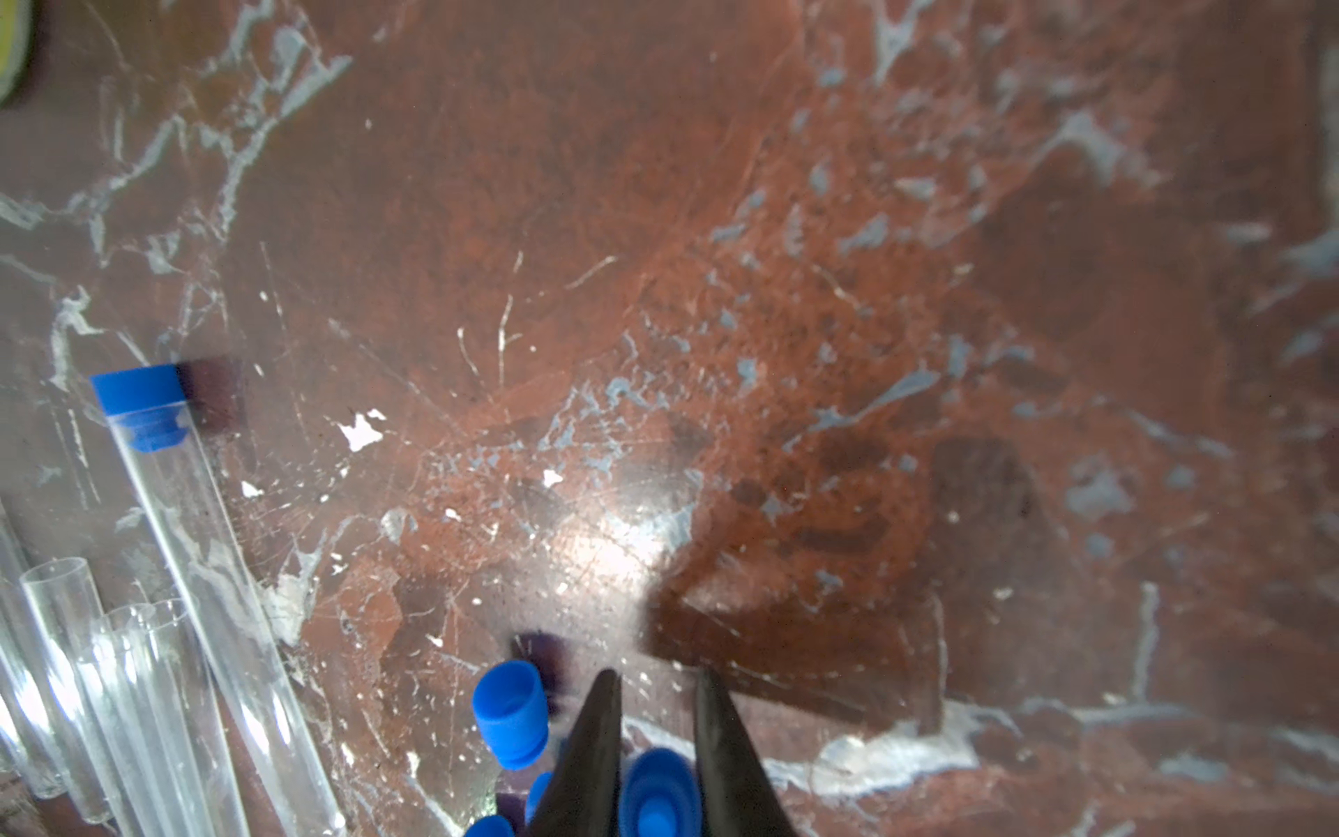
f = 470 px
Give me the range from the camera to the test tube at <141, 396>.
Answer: approx. 12.1 centimetres
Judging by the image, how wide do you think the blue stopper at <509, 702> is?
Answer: approx. 1.5 centimetres
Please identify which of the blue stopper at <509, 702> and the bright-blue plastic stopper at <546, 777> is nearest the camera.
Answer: the bright-blue plastic stopper
